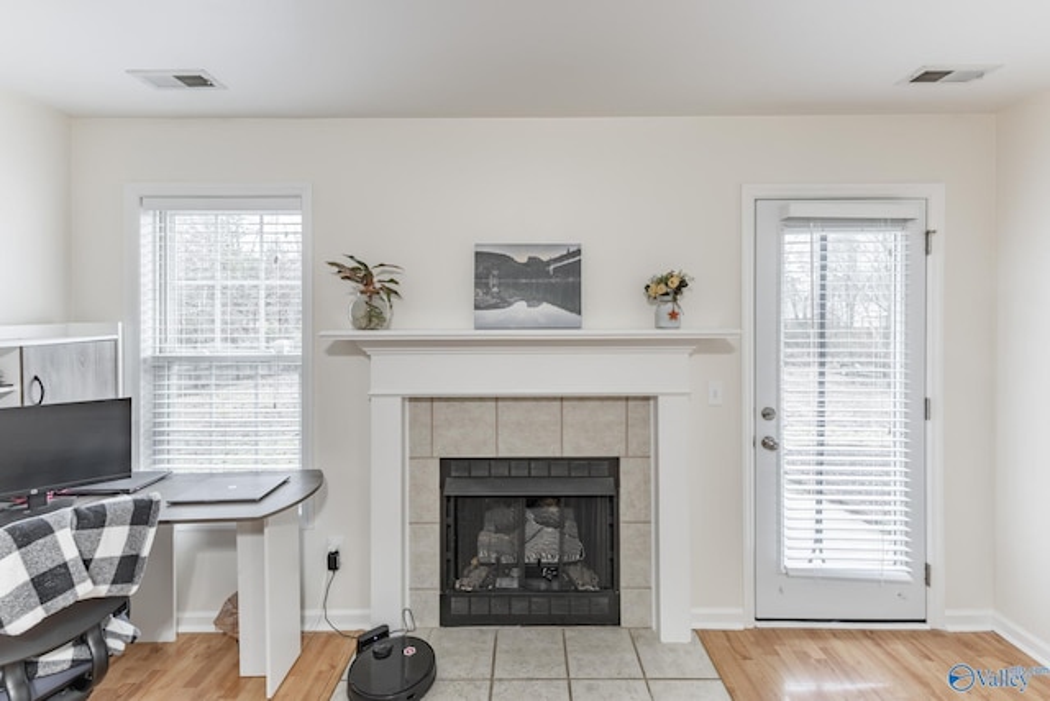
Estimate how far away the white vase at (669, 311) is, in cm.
289.4
